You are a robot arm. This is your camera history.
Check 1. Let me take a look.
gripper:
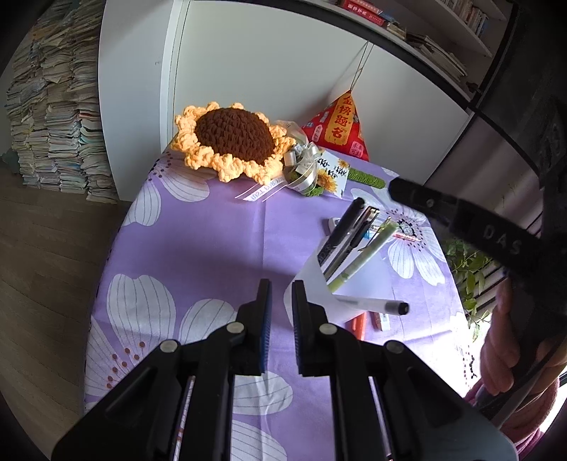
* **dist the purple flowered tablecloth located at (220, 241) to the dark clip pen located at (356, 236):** 16.4 cm
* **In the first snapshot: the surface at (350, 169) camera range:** 41.4 cm
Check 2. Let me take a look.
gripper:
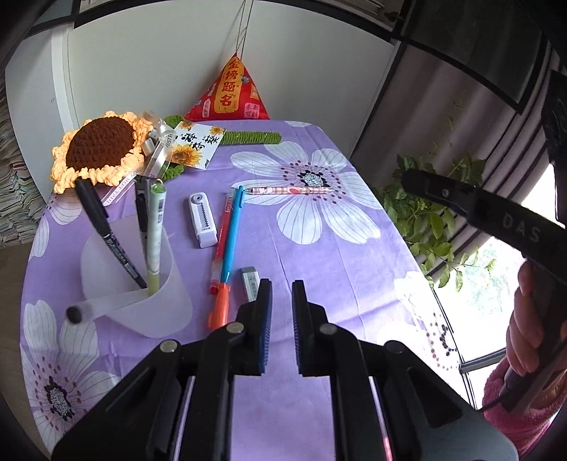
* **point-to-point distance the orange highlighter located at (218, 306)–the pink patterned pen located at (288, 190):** 19.1 cm
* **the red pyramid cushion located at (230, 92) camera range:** 42.5 cm
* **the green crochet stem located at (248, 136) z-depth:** 35.9 cm
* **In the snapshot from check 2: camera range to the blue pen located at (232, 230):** 24.7 cm
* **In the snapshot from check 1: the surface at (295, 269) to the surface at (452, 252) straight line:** 57.4 cm
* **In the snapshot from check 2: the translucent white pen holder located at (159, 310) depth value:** 12.2 cm
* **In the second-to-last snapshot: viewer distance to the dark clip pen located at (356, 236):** 16.0 cm
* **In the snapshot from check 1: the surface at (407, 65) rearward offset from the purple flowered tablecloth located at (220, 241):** 19.1 cm
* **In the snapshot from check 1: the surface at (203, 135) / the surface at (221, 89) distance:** 35.9 cm
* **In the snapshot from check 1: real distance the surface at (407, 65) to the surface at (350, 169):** 47.0 cm
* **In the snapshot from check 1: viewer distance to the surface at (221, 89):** 51.6 cm
